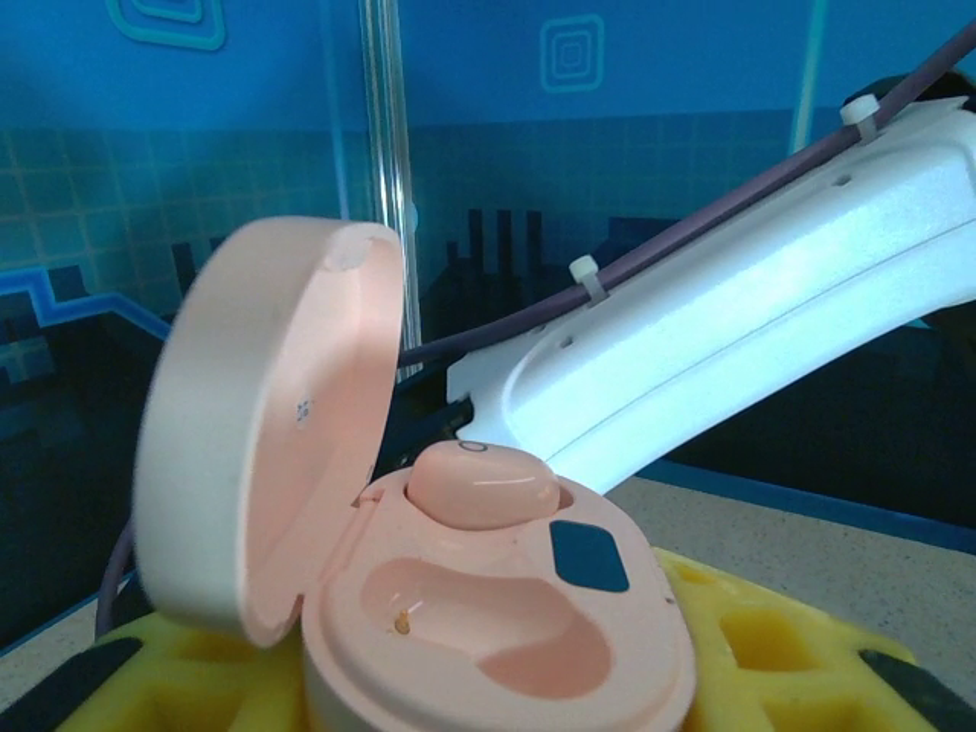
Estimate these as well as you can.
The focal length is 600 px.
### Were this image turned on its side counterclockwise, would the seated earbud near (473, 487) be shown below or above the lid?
above

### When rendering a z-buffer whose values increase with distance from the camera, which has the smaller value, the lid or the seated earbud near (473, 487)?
the lid

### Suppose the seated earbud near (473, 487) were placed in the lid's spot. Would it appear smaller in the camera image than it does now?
no

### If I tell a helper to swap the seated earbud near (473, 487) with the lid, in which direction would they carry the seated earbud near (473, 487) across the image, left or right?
left

